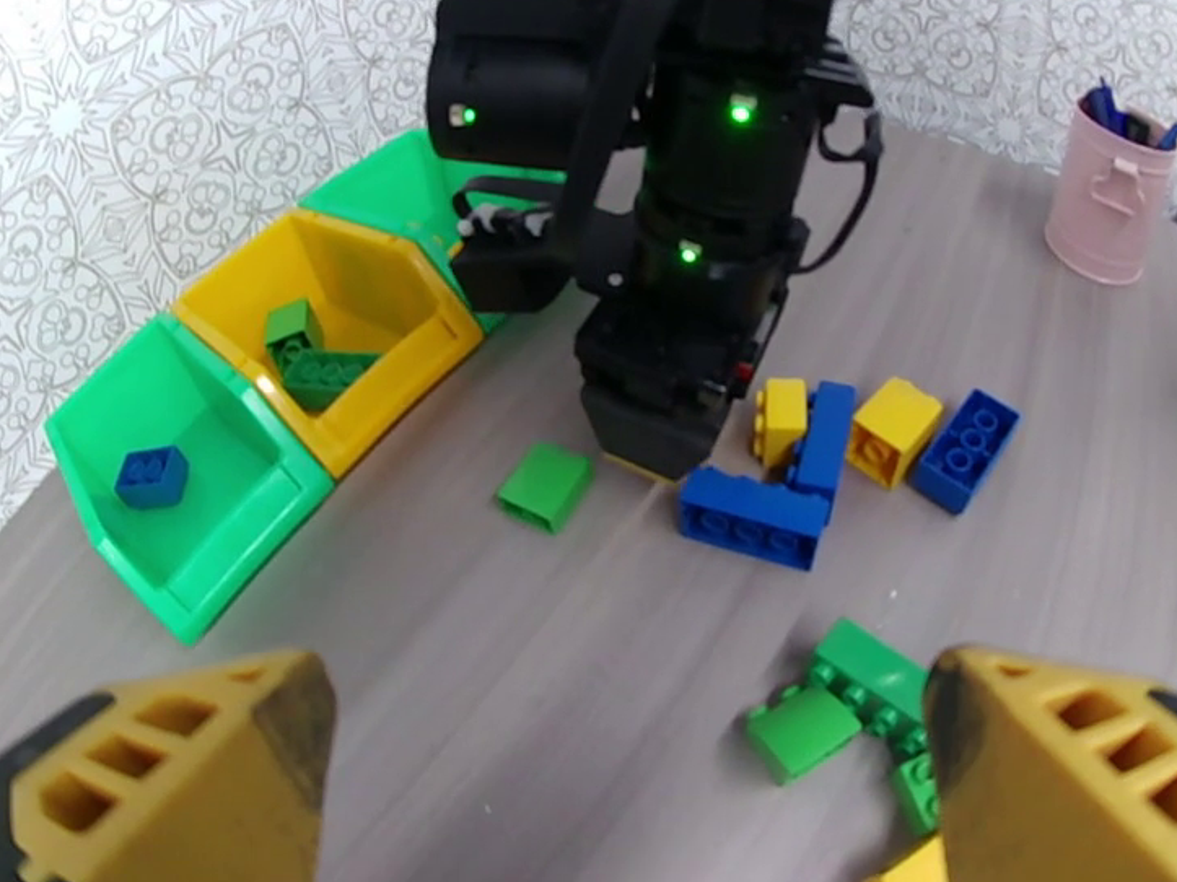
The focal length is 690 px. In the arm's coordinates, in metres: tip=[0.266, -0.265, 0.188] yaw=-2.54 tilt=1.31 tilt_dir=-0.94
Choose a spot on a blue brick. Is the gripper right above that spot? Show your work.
Blue brick: at (956, 466)
Spot straight below the gripper: (670, 842)
Gap right in the image ~ 0.150 m
Gap up in the image ~ 0.157 m
Image right, in the arm's axes = (cos(yaw), sin(yaw)) = (cos(-2.54), sin(-2.54)) = (-0.824, -0.566)
Image up, in the arm's axes = (-sin(yaw), cos(yaw)) = (0.566, -0.824)
Move = gap right * image right + gap up * image up = 0.150 * (-0.824, -0.566) + 0.157 * (0.566, -0.824) = (-0.035, -0.214) m
Target = tip + move = (0.266, -0.265) + (-0.035, -0.214) = (0.231, -0.479) m
Distance to move = sqrt((-0.035)**2 + (-0.214)**2) = 0.217 m
Lined up (within 0.02 m)? 0.217 >= 0.02, so no
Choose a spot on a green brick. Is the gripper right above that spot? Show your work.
Green brick: at (801, 729)
Spot straight below the gripper: (670, 842)
Gap right in the image ~ 0.050 m
Gap up in the image ~ 0.036 m
Image right, in the arm's axes = (cos(yaw), sin(yaw)) = (cos(-2.54), sin(-2.54)) = (-0.824, -0.566)
Image up, in the arm's axes = (-sin(yaw), cos(yaw)) = (0.566, -0.824)
Move = gap right * image right + gap up * image up = 0.050 * (-0.824, -0.566) + 0.036 * (0.566, -0.824) = (-0.021, -0.058) m
Target = tip + move = (0.266, -0.265) + (-0.021, -0.058) = (0.245, -0.323) m
Distance to move = sqrt((-0.021)**2 + (-0.058)**2) = 0.062 m
Lined up (within 0.02 m)? 0.062 >= 0.02, so no
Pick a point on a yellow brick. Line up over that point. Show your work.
Yellow brick: at (897, 420)
Spot straight below the gripper: (670, 842)
Gap right in the image ~ 0.119 m
Gap up in the image ~ 0.174 m
Image right, in the arm's axes = (cos(yaw), sin(yaw)) = (cos(-2.54), sin(-2.54)) = (-0.824, -0.566)
Image up, in the arm's axes = (-sin(yaw), cos(yaw)) = (0.566, -0.824)
Move = gap right * image right + gap up * image up = 0.119 * (-0.824, -0.566) + 0.174 * (0.566, -0.824) = (0.000, -0.211) m
Target = tip + move = (0.266, -0.265) + (0.000, -0.211) = (0.266, -0.476) m
Distance to move = sqrt(0.000**2 + (-0.211)**2) = 0.211 m
Lined up to begin with (within 0.02 m)? 0.211 >= 0.02, so no
